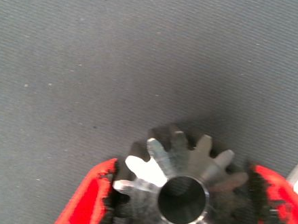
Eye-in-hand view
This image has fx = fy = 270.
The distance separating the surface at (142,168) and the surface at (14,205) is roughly 2.4 inches.
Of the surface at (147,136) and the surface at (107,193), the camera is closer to the surface at (107,193).
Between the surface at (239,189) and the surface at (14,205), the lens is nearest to the surface at (239,189).
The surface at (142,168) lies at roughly 3.0 inches from the camera.
